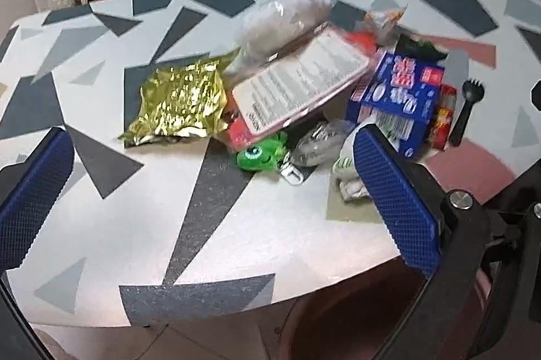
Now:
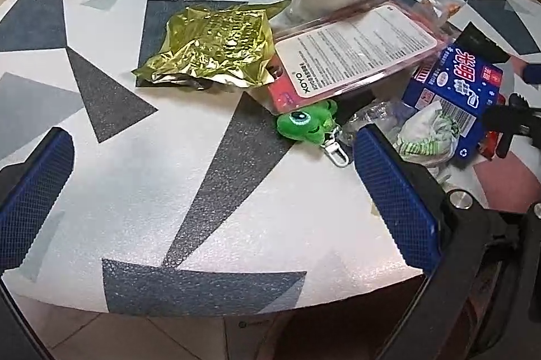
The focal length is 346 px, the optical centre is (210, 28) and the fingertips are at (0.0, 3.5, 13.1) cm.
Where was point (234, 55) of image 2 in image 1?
[195, 109]
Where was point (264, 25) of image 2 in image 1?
[217, 78]
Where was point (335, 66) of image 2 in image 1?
[279, 102]
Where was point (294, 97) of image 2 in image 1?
[248, 135]
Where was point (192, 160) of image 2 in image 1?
[176, 200]
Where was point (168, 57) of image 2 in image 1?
[144, 121]
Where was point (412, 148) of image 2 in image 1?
[342, 163]
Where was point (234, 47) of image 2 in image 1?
[195, 102]
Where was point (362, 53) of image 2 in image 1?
[303, 85]
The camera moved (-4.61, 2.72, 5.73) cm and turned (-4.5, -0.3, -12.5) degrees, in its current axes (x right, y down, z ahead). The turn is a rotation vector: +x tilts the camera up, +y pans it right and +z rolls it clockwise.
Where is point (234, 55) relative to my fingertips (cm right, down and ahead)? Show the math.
Match in image 1: (195, 109)
Lens distortion: small
Corrected for the turn = (195, 109) rotated by (4.5, 0.3, 12.5) degrees = (183, 76)
Parallax in x = 183 - 234 = -51 px
Pixels from centre = 183 - 210 = -27 px
Depth = (focal length · move right - pixels from centre · move ahead) / parallax = (346 · (-4.61) - (-27) · 5.73) / (-51) = (-1595.06 - (-154.71)) / (-51) = -1440.35 / (-51) = 28.2 cm
Right of the camera = (x - centre x) · depth / focal length = (234 - 210) · 28.2 / 346 = 2.0 cm
Down from the camera = (y - centre y) · depth / focal length = (55 - 28) · 28.2 / 346 = 2.2 cm
From the fingertips = (right, down, depth) - fingertips = (2.0, 2.2, 28.2) - (0.0, 3.5, 13.1) = (2.0, -1.3, 15.1) cm
Would the fingertips close on that exact spot? no
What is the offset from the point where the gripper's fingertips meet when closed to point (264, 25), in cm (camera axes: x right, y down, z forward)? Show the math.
Match in image 1: (217, 78)
Lens distortion: small
Corrected for the turn = (217, 78) rotated by (4.5, 0.3, 12.5) degrees = (211, 51)
Parallax in x = 211 - 264 = -53 px
Pixels from centre = 211 - 210 = 1 px
Depth = (focal length · move right - pixels from centre · move ahead) / parallax = (346 · (-4.61) - 1 · 5.73) / (-53) = (-1595.06 - 5.73) / (-53) = -1600.79 / (-53) = 30.2 cm
Right of the camera = (x - centre x) · depth / focal length = (264 - 210) · 30.2 / 346 = 4.7 cm
Down from the camera = (y - centre y) · depth / focal length = (25 - 28) · 30.2 / 346 = -0.3 cm
From the fingertips = (right, down, depth) - fingertips = (4.7, -0.3, 30.2) - (0.0, 3.5, 13.1) = (4.7, -3.8, 17.1) cm
Would the fingertips close on that exact spot? no
